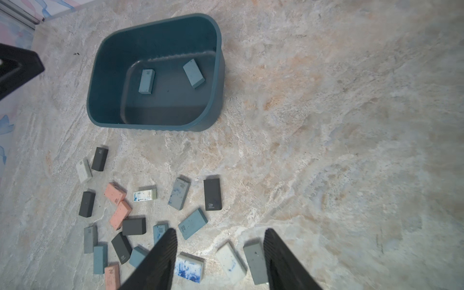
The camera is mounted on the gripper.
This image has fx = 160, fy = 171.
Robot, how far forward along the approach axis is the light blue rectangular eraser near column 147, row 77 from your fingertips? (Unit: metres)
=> 0.277 m
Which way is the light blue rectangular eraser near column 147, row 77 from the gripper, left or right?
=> Left
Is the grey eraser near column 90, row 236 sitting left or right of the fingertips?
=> Left
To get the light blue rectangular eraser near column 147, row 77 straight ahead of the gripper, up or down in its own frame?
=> Up
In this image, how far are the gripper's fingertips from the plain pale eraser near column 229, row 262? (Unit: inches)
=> 6.9 in
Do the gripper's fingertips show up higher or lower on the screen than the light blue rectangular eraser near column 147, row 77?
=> Lower
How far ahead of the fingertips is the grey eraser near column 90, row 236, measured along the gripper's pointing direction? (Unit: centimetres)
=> 14.3 cm
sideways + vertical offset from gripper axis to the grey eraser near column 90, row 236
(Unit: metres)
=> Left: 0.254 m; down: 0.200 m
